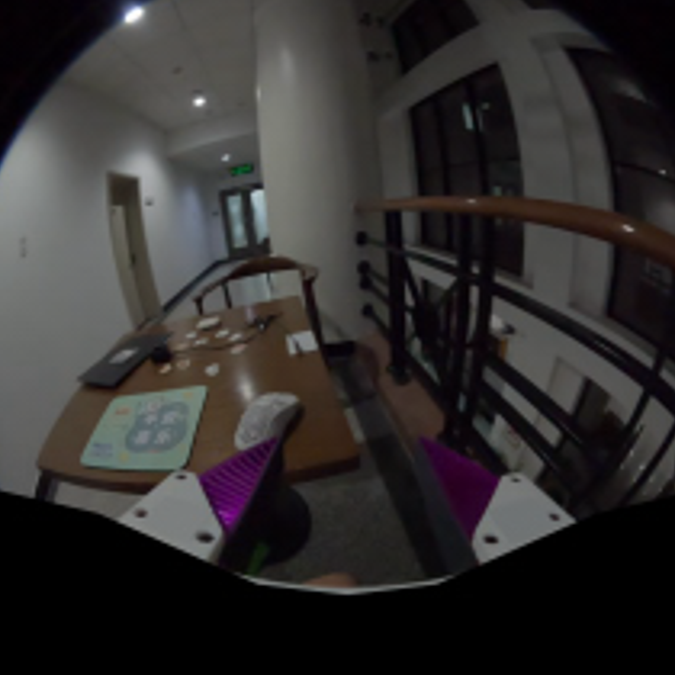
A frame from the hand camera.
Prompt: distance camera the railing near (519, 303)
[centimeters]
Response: 52.5 cm

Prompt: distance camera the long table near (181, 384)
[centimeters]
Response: 51.8 cm

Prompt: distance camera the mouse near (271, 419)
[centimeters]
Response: 36.6 cm

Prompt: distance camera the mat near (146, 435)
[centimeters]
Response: 37.0 cm

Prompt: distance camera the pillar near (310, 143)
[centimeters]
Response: 142.2 cm

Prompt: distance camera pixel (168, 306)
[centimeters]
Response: 397.8 cm

